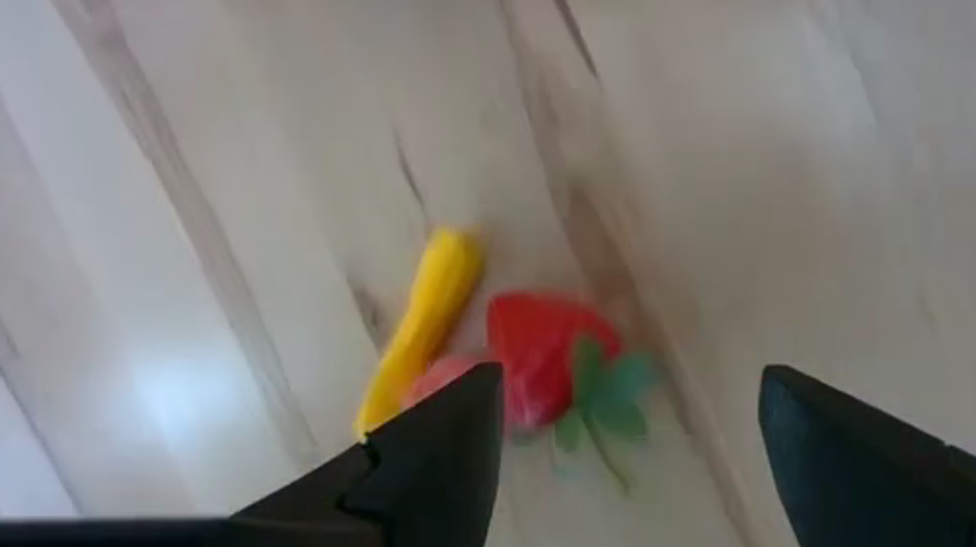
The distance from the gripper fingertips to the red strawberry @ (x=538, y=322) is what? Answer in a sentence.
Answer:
The red strawberry @ (x=538, y=322) is located 5 cm from the end effector's fingertips.
